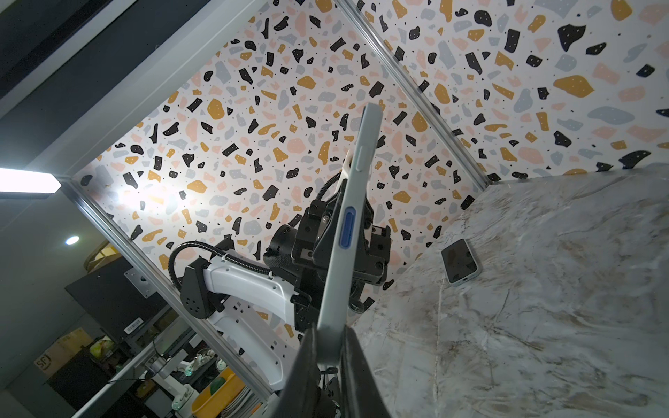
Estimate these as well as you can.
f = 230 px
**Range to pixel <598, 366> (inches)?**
11.1 inches or so.

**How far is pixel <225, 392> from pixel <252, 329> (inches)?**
~24.1 inches

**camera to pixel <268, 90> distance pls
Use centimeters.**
I'd say 81.8 centimeters.

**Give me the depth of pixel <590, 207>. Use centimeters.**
Maybe 45.3 centimeters.

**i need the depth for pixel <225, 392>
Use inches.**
Depth: 33.5 inches.

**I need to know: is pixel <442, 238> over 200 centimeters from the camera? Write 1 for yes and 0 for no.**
0

